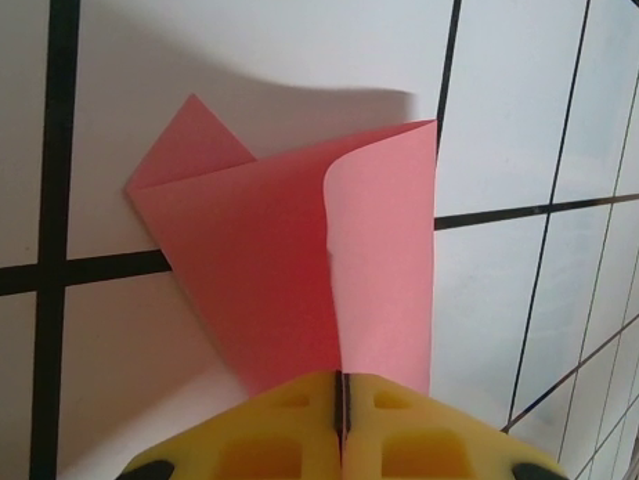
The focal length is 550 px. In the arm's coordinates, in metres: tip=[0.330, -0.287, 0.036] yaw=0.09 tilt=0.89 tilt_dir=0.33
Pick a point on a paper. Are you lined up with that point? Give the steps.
Paper: at (299, 252)
Going straight down, the gripper lands at: (254, 354)
Gap right in the image ~ 0.013 m
Gap up in the image ~ 0.018 m
Image right, in the arm's axes = (cos(yaw), sin(yaw)) = (cos(0.09), sin(0.09)) = (0.996, 0.090)
Image up, in the arm's axes = (-sin(yaw), cos(yaw)) = (-0.090, 0.996)
Move = gap right * image right + gap up * image up = 0.013 * (0.996, 0.090) + 0.018 * (-0.090, 0.996) = (0.011, 0.019) m
New position = tip + move = (0.330, -0.287) + (0.011, 0.019) = (0.341, -0.268) m
Length of the move = sqrt(0.011**2 + 0.019**2) = 0.022 m
Lined up (within 0.02 m)? 0.022 >= 0.02, so no
